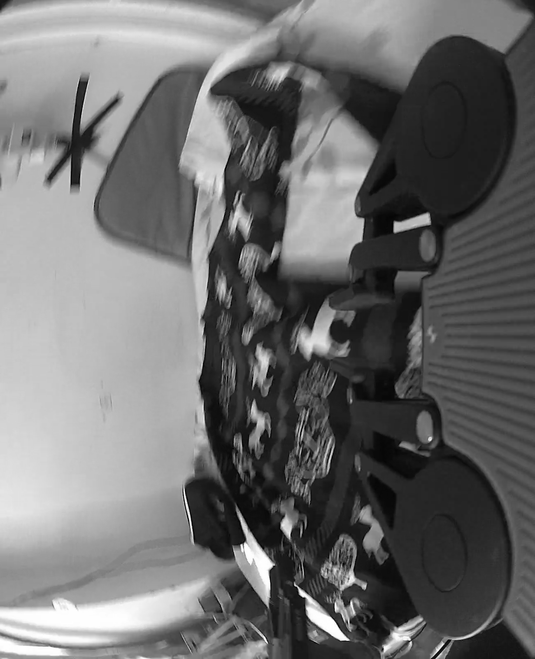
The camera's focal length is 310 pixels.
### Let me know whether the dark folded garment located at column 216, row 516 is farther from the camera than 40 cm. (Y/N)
Y.

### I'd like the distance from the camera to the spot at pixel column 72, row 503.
51.2 cm.

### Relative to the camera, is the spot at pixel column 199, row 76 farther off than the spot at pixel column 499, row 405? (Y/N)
Y.

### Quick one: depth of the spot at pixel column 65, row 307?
37.6 cm.

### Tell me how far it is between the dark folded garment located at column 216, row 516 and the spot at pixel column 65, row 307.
49.7 cm.

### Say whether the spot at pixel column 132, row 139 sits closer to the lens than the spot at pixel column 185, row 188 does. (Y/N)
Y.

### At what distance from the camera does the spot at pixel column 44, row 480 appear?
45.1 cm.

